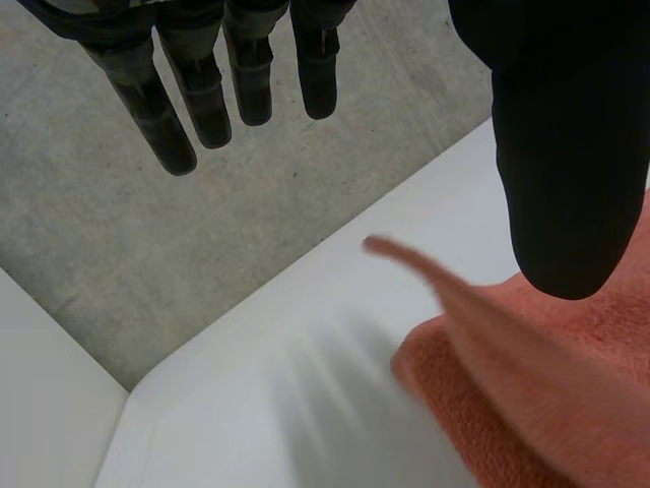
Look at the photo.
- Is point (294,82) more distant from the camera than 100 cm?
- no
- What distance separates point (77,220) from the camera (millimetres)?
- 493 mm, roughly.
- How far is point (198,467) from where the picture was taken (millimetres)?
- It's roughly 293 mm from the lens.
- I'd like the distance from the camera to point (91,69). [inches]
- About 18.4 in from the camera.
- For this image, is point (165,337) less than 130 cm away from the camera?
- yes
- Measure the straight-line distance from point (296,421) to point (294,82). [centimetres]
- 42.8 cm
